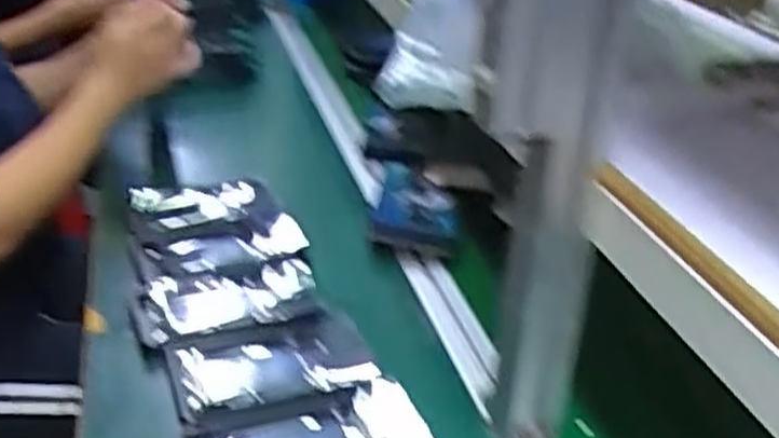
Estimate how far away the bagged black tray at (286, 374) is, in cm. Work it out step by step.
Edges: (173, 389), (366, 343)
Real size ≈ 16.0 cm
Apparent size = sqrt((366 - 173)^2 + (389 - 343)^2) = 198 px
Focal length ≈ 850 px
Distance = focal length * real size / apparent size = 850 * 16.0 / 198 = 68.7 cm
